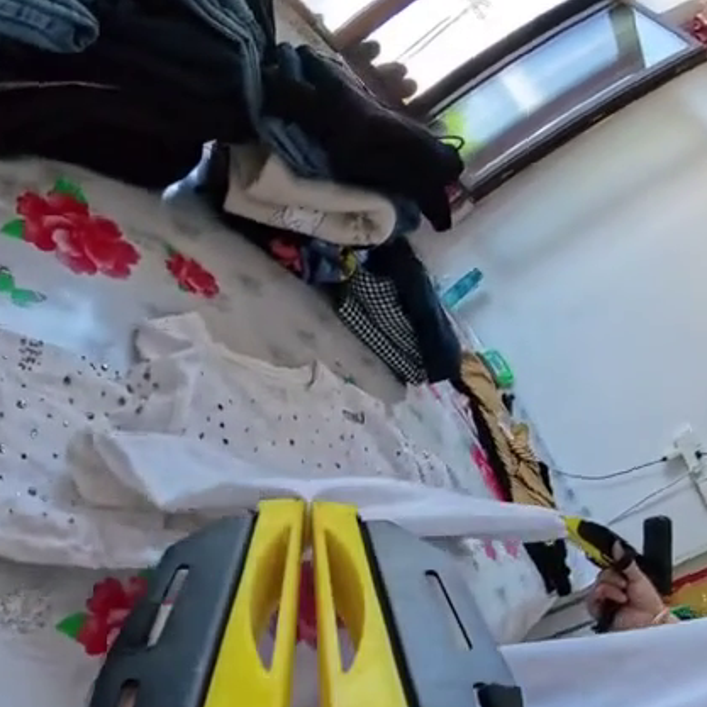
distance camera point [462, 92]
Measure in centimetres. 230.8 cm
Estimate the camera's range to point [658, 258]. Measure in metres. 1.971 m
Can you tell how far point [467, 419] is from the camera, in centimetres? 139.5 cm
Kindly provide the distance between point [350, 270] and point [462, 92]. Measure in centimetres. 185.3 cm
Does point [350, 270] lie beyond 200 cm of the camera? No
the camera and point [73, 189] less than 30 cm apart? No
